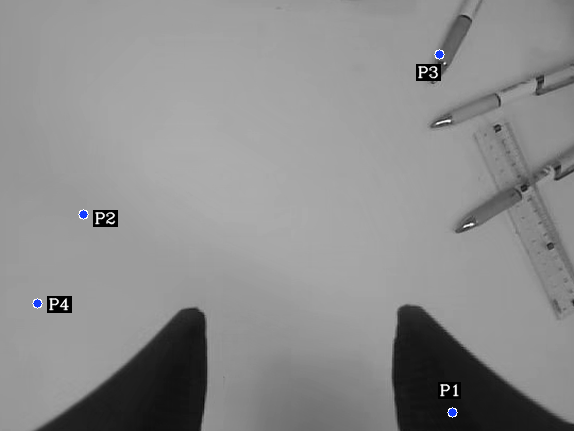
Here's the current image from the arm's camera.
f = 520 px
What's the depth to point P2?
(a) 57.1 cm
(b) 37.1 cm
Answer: (b) 37.1 cm
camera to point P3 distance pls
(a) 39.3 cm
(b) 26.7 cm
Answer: (a) 39.3 cm
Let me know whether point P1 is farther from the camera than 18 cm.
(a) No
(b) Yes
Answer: (a) No
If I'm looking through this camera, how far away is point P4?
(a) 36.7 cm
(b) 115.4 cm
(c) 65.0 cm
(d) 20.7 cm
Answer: (a) 36.7 cm
